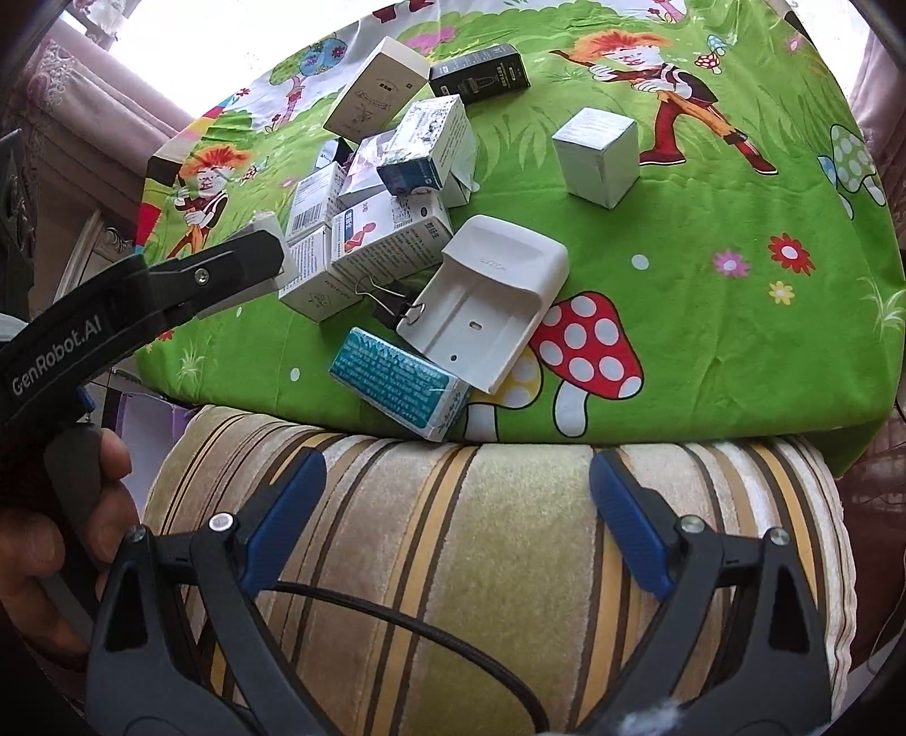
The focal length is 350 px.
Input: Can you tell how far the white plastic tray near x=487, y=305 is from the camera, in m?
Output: 0.185 m
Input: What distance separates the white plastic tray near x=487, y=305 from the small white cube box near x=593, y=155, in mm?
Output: 99 mm
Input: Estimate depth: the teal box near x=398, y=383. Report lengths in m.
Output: 0.161 m
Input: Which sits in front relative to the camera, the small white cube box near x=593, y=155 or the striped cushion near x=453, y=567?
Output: the striped cushion
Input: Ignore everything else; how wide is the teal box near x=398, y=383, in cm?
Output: 3.1 cm
